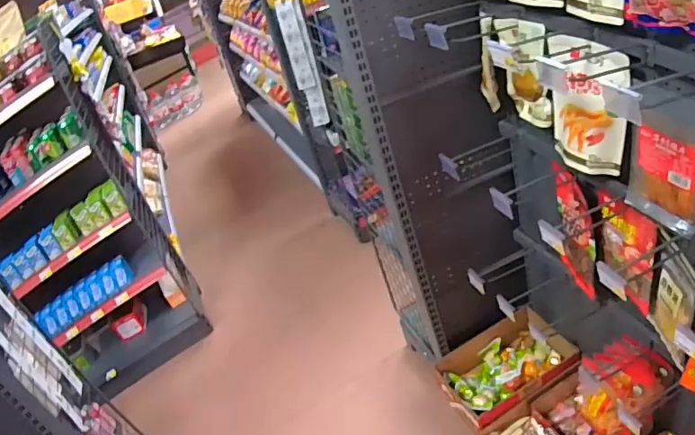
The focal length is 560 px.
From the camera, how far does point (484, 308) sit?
156.5cm

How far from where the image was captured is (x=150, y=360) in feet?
7.353

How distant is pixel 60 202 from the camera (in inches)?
74.56

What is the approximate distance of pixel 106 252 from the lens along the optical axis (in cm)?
210.4

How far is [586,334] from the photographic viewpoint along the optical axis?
128.6 cm

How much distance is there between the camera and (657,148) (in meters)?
0.667

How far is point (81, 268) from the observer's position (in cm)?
204.7

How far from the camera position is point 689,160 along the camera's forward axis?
0.630 metres

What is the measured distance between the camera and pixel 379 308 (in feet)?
6.695
